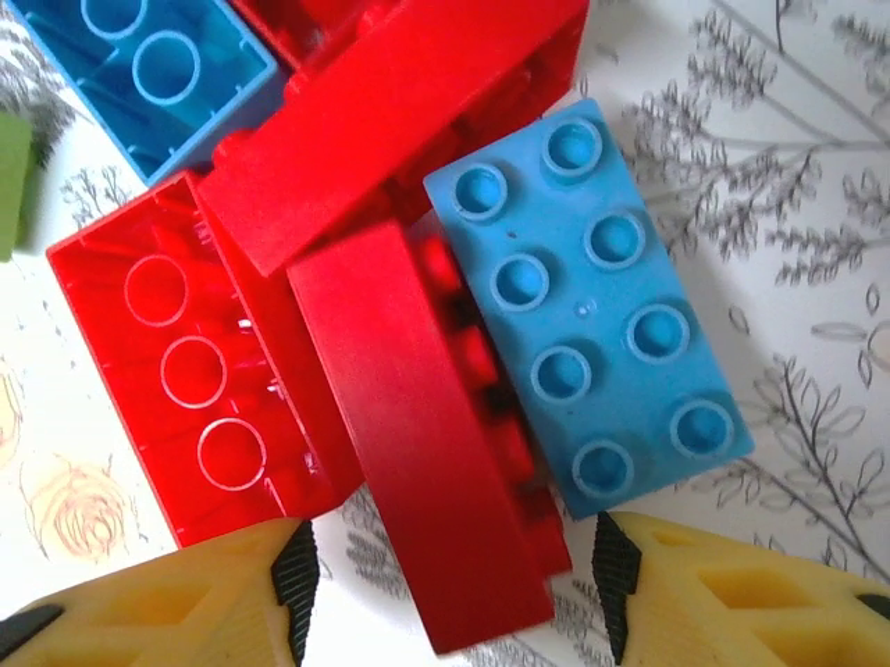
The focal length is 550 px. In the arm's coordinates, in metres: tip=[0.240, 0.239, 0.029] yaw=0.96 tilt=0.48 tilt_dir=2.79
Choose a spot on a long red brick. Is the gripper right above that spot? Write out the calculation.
Long red brick: at (417, 459)
Where the gripper would land: (456, 539)
Error right in the picture: about -0.004 m
Error up in the picture: about 0.017 m
Picture right, in the arm's axes = (cos(yaw), sin(yaw)) = (cos(0.96), sin(0.96)) = (0.574, 0.819)
Picture up, in the arm's axes = (-sin(yaw), cos(yaw)) = (-0.819, 0.574)
Move = error right * picture right + error up * picture up = -0.004 * (0.574, 0.819) + 0.017 * (-0.819, 0.574) = (-0.016, 0.006) m
Target = tip + move = (0.240, 0.239) + (-0.016, 0.006) = (0.224, 0.245) m
Distance to move = sqrt((-0.016)^2 + 0.006^2) = 0.017 m
Lined up (within 0.02 m)? 0.017 < 0.02, so yes
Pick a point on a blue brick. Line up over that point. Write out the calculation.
Blue brick: at (591, 313)
Where the gripper would land: (456, 539)
Error right in the picture: about 0.023 m
Error up in the picture: about 0.038 m
Picture right, in the arm's axes = (cos(yaw), sin(yaw)) = (cos(0.96), sin(0.96)) = (0.574, 0.819)
Picture up, in the arm's axes = (-sin(yaw), cos(yaw)) = (-0.819, 0.574)
Move = error right * picture right + error up * picture up = 0.023 * (0.574, 0.819) + 0.038 * (-0.819, 0.574) = (-0.018, 0.041) m
Target = tip + move = (0.240, 0.239) + (-0.018, 0.041) = (0.222, 0.280) m
Distance to move = sqrt((-0.018)^2 + 0.041^2) = 0.045 m
Lined up to begin with (within 0.02 m)? 0.045 >= 0.02, so no
